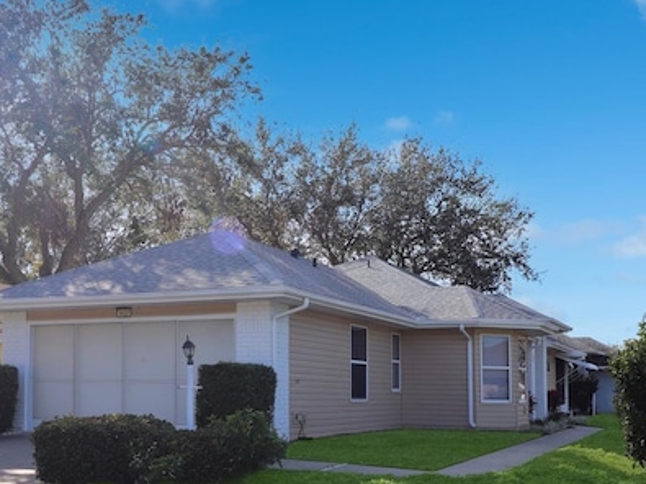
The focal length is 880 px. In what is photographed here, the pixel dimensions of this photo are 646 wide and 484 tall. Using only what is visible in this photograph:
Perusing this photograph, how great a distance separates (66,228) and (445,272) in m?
17.6

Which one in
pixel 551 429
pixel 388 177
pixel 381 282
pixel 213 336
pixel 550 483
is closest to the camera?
pixel 550 483

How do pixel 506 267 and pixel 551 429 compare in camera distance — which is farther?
pixel 506 267

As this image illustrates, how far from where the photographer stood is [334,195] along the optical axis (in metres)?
37.1

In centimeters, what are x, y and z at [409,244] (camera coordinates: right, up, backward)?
(369, -11, -3738)

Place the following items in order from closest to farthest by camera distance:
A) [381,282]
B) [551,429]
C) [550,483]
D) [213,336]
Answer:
[550,483] < [213,336] < [551,429] < [381,282]

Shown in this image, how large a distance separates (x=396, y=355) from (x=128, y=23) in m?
11.2

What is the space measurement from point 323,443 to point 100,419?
4.94 metres

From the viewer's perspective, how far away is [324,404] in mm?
17000

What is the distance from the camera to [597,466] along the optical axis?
11.6 m

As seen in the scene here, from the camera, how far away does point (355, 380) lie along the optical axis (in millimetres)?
18663

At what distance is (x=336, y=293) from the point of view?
57.4ft

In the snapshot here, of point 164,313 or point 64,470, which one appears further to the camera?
point 164,313

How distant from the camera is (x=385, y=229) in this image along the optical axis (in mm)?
36873

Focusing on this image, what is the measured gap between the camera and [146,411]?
54.0 feet

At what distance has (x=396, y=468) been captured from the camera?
11.8 meters

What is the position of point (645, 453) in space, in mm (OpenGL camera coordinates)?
(3941, -2590, -10682)

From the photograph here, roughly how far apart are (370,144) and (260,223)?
592 centimetres

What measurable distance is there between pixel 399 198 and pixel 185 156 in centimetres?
1418

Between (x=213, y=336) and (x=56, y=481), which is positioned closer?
(x=56, y=481)

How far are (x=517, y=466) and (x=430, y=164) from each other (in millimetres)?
26426

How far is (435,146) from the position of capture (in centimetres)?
3817

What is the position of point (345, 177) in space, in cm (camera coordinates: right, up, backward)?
(97, 273, -3726)
